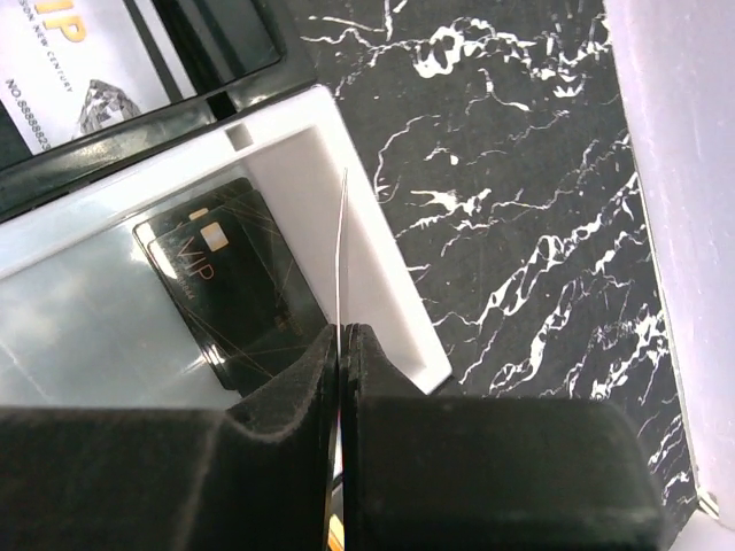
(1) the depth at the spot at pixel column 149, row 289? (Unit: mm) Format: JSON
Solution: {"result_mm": 190}
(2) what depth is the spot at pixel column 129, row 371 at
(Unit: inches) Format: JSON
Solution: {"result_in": 7.5}
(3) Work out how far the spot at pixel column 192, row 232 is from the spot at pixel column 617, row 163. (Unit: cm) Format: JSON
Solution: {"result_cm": 34.1}
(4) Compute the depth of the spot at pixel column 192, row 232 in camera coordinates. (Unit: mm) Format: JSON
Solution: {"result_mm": 194}
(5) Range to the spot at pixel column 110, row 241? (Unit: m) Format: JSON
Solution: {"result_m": 0.181}
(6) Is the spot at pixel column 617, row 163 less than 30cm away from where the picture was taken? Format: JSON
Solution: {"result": false}
